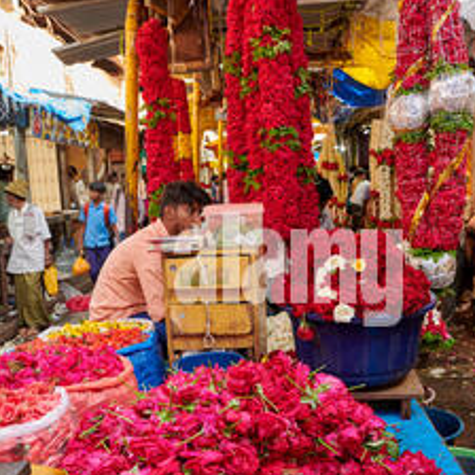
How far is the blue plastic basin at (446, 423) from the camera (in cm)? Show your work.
Edges: (424, 407), (455, 441)
True size ≈ 30.6 cm
Apparent size = √((455 - 424)² + (441 - 407)²) = 46 px
Focal length ≈ 610 px
Depth = focal length × true size / apparent size = 610 × 30.6 / 46 = 405.8 cm
